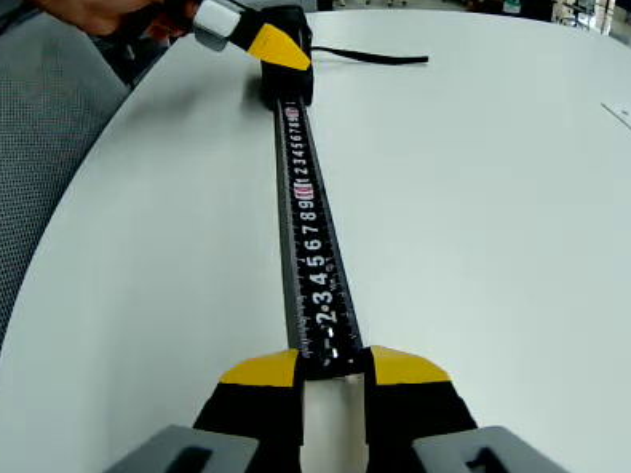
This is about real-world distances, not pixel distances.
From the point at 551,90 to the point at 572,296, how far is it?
294 mm

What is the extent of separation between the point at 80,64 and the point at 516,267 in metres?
0.471

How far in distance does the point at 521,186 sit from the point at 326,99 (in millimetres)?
186

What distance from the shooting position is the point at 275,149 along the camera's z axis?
0.241 m

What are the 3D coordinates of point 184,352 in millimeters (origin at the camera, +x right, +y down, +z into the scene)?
(-61, 55, 144)

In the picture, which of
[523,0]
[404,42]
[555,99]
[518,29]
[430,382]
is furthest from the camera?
[523,0]

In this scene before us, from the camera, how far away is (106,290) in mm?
167

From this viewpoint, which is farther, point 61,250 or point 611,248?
point 61,250

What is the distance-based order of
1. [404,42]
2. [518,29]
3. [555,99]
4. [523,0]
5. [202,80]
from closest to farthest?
[555,99]
[202,80]
[404,42]
[518,29]
[523,0]

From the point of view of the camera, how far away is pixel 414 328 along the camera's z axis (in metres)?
0.145

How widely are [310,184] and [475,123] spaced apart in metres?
0.162

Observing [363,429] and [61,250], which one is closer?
[363,429]

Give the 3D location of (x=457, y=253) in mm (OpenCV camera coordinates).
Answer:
(75, 10, 169)

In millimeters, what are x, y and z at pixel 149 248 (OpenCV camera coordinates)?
(-100, 10, 186)

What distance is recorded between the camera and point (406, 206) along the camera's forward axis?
0.194 meters

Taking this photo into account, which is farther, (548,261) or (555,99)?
(555,99)

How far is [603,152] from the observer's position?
0.215 metres

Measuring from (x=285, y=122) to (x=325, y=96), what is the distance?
0.246ft

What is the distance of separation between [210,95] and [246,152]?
0.428 feet

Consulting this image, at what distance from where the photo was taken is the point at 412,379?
86 millimetres

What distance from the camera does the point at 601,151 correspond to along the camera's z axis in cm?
21.8

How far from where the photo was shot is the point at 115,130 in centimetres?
29.5

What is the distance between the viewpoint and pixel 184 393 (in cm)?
13.0
